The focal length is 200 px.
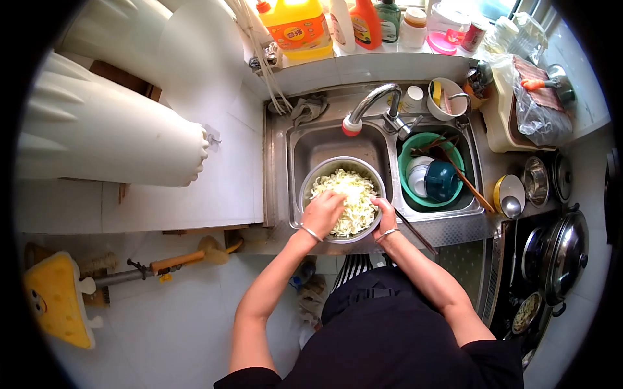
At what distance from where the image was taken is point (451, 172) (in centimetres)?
56.1

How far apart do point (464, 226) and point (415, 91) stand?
0.465 metres

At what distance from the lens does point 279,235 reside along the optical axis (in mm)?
680

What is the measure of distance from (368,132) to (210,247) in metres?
0.669

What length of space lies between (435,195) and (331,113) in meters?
0.473

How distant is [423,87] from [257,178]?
640 mm

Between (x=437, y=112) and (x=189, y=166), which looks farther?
(x=437, y=112)

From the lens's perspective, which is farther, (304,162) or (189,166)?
(304,162)

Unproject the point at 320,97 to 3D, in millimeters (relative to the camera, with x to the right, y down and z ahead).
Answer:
(12, -353, 630)

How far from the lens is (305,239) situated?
38.9 cm

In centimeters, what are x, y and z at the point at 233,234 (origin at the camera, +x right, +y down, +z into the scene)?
(-31.2, 12.9, 68.7)

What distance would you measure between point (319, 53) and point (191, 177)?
1.523 ft

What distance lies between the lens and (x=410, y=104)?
54.1cm

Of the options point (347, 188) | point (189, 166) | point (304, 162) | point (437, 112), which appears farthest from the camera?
point (304, 162)

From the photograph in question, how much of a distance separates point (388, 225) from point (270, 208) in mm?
403

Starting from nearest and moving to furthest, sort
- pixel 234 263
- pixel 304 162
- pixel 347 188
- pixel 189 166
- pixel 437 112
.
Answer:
1. pixel 189 166
2. pixel 347 188
3. pixel 437 112
4. pixel 234 263
5. pixel 304 162

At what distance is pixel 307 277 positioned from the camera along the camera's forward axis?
119.0cm

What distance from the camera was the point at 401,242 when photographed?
0.390m

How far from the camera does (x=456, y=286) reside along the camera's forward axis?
30.1 cm

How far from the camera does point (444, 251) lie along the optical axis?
988 mm

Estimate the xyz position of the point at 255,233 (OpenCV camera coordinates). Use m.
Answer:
(-0.223, 0.122, 0.688)

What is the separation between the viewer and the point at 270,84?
51.5 centimetres
